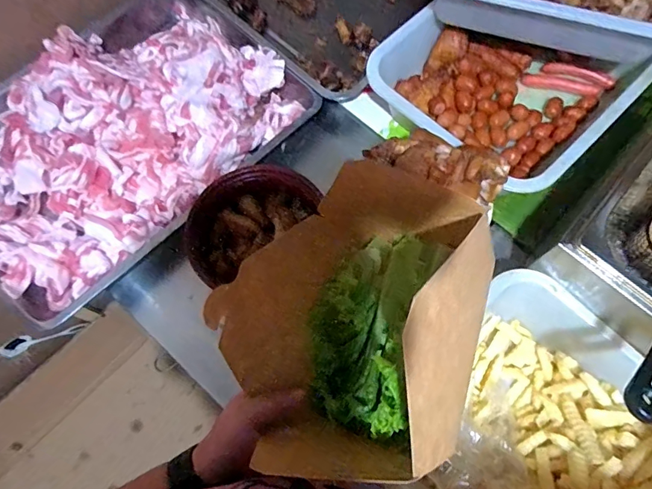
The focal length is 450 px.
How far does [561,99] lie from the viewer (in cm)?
69.2

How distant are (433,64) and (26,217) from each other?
617mm

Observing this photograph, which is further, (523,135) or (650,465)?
(523,135)

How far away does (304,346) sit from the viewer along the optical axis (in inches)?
14.75

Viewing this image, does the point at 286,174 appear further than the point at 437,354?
Yes

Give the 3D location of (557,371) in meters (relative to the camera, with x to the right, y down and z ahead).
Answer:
(0.290, 0.159, 0.546)

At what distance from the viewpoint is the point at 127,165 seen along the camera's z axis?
63.8 cm

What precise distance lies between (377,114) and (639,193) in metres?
0.38

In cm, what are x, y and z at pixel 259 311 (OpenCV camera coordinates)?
(-5.2, 5.2, 35.5)

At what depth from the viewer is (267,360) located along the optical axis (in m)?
0.36

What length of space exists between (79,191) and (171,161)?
12.4 centimetres

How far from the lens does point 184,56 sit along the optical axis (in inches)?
26.39

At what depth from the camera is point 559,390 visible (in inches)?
20.83

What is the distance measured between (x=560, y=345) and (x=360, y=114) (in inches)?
17.15

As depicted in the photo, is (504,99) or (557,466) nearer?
(557,466)

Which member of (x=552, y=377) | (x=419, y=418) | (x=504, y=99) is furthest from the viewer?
(x=504, y=99)

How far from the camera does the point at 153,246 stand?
1.966 ft

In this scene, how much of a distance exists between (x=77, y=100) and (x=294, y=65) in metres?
0.29

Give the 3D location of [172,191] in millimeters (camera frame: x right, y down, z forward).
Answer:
(-206, -70, 631)

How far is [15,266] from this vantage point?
0.59 metres

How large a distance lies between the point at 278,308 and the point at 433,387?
14.8 cm

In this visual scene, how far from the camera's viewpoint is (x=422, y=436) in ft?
0.86

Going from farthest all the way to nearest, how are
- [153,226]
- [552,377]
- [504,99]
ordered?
[504,99], [153,226], [552,377]
